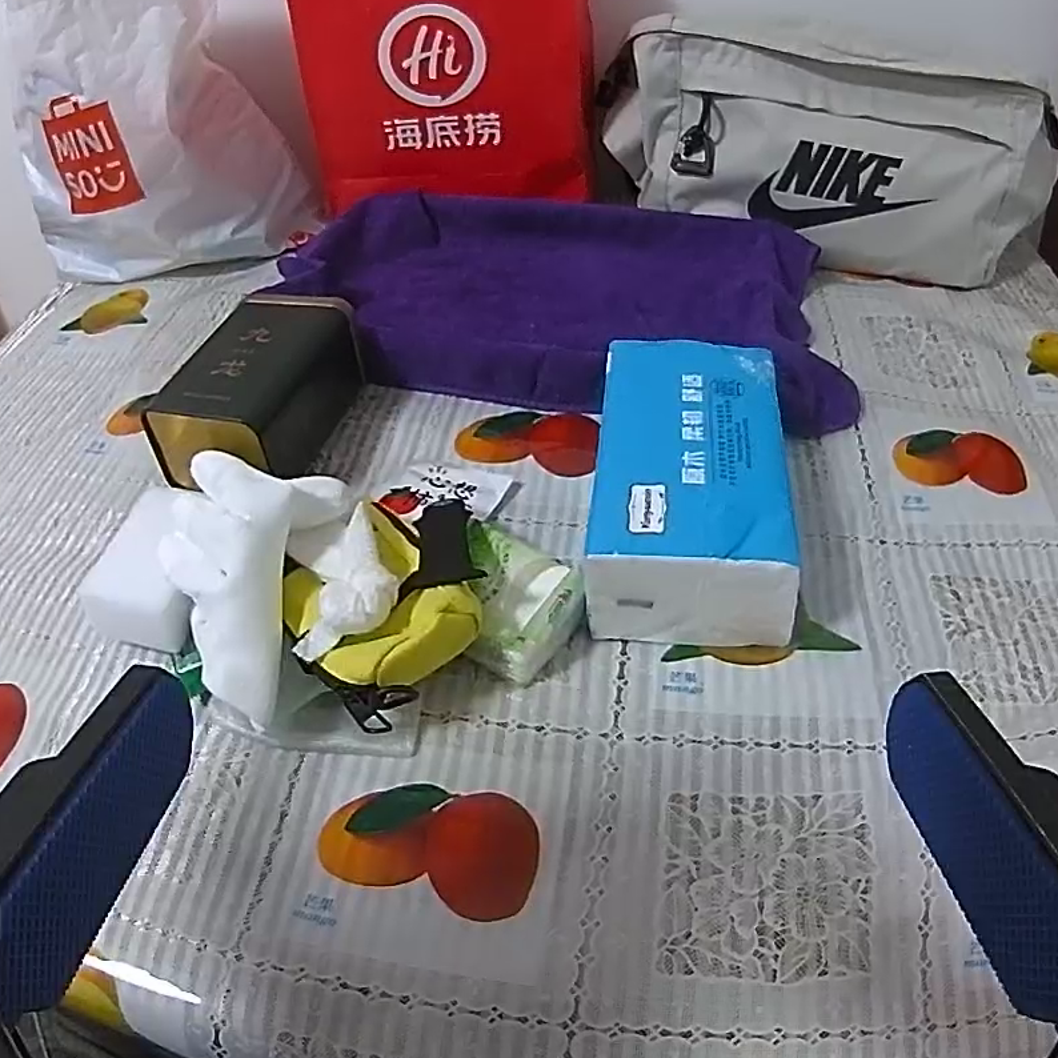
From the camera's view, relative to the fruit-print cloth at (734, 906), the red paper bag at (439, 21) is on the left.
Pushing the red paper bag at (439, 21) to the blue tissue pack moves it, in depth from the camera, closer
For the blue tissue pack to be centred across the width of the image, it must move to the left.
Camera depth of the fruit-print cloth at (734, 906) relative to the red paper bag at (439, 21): closer.
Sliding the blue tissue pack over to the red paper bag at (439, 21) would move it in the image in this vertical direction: up.
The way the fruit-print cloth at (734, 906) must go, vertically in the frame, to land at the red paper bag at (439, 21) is up.
